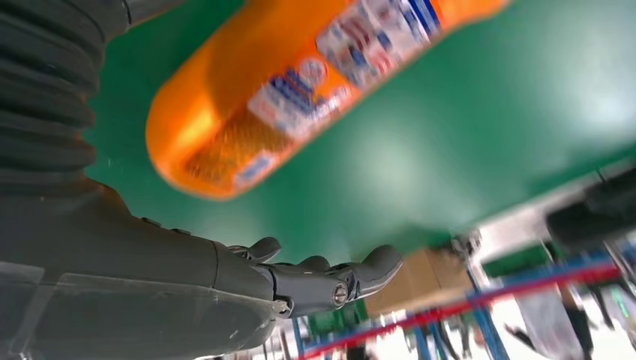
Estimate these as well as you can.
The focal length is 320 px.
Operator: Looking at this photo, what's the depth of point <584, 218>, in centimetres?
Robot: 71 cm
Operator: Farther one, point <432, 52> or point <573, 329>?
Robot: Point <573, 329>
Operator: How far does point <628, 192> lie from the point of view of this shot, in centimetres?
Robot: 57 cm
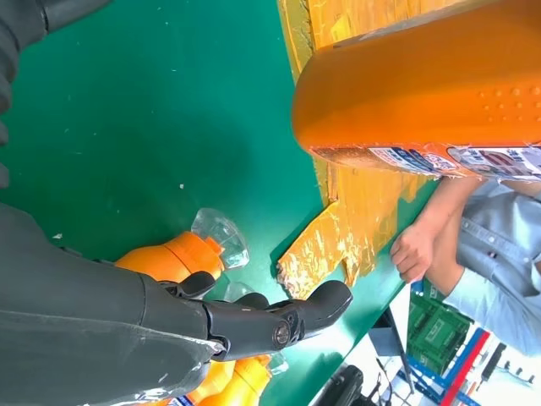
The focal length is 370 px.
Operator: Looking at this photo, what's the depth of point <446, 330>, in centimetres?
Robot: 244 cm
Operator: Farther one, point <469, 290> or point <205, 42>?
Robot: Point <469, 290>
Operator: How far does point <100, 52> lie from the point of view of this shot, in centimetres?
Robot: 22 cm
